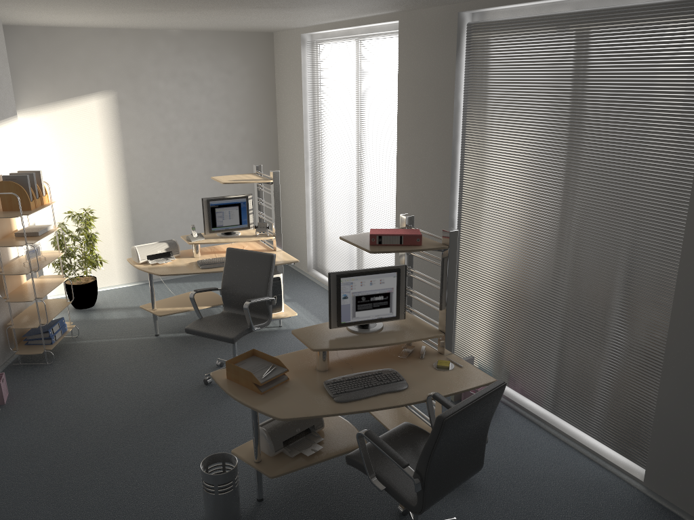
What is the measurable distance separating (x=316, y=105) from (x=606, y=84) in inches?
154

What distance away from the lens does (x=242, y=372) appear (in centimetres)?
352

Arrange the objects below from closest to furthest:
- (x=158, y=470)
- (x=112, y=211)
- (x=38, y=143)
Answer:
(x=158, y=470) < (x=38, y=143) < (x=112, y=211)

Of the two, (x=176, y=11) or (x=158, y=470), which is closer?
(x=158, y=470)

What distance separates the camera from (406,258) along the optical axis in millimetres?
4144

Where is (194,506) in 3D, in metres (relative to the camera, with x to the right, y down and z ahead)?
(-0.92, 1.49, 3.63)

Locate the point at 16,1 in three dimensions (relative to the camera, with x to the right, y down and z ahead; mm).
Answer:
(-2317, -1814, 4216)

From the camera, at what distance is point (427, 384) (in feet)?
11.6

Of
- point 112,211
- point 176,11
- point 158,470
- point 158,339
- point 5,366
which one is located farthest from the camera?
point 112,211

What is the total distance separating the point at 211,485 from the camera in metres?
3.56

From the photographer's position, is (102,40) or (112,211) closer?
(102,40)

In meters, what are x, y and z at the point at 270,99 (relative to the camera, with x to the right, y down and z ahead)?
(-0.99, -2.06, 7.73)

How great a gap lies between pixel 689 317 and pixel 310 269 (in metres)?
5.03

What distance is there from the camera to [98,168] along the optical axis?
22.8 ft

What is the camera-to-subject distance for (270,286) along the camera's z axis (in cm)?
505

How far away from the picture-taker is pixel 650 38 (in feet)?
10.9

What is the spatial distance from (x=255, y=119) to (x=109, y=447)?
471 centimetres

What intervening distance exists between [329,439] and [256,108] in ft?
16.6

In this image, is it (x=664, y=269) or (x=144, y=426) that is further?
(x=144, y=426)

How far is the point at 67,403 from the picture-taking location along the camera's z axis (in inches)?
188

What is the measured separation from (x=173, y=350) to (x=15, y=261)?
64.5 inches

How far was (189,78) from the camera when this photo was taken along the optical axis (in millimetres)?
7176

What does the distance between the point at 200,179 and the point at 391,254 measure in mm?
2904
